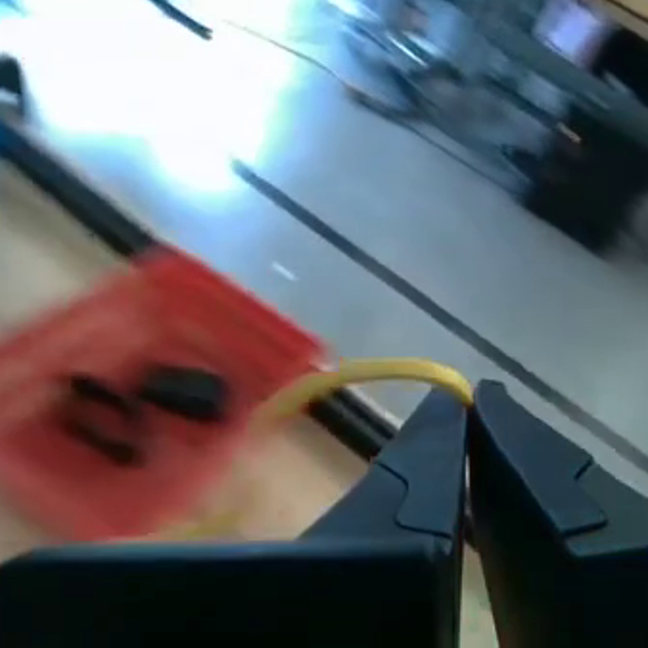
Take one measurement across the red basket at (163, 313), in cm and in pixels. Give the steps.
True span ~ 11.6 cm
Edges: (81, 298), (193, 501)
Span in the image = sqrt((193 - 81)**2 + (501 - 298)**2) = 232 px
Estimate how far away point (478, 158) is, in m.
3.087
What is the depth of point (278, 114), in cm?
263.5
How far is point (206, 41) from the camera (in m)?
2.937
